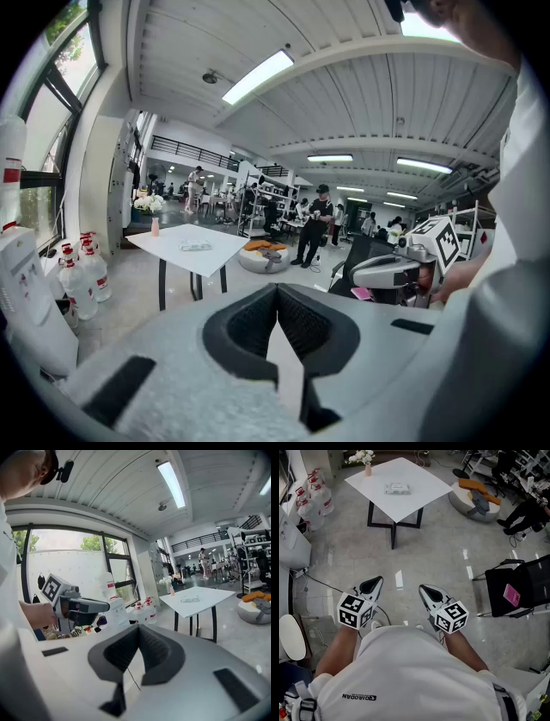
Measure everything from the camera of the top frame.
Give the depth of the point at column 310, row 187 relative to the camera. Use meters.

About 5.30 metres

Next: the point at column 301, row 259 or the pack at pixel column 196, row 248, which is closer to the camera?

The pack at pixel column 196, row 248

What distance separates the point at column 355, row 259 from the camera, in meters?

About 1.28 metres

distance from camera to the point at column 319, row 182, in meters?

About 5.38 metres

Estimate how far from the lens the point at column 198, row 124 is. Use meters.

About 2.33 metres

Estimate how far from the lens the point at column 329, row 127 is. Use meters.

About 2.27 metres

